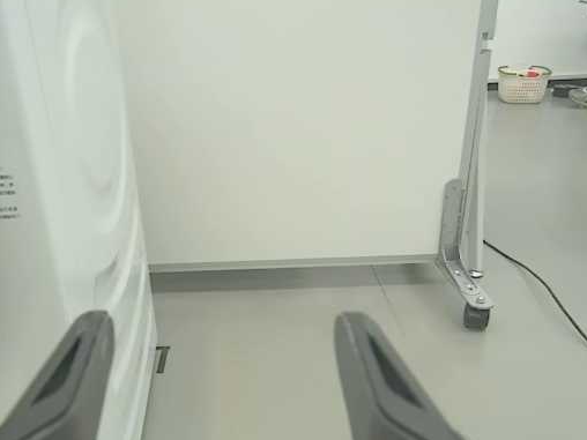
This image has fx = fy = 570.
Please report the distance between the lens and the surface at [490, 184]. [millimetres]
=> About 1905mm from the camera.
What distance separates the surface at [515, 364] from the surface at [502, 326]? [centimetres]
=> About 12.5cm.
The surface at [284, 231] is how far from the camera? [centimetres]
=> 115.7cm, roughly.
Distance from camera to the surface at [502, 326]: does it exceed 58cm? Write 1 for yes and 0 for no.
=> 1
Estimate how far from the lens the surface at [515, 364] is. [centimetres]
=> Close to 100.8cm.
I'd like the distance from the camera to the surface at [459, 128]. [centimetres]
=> It's roughly 111.4cm from the lens.
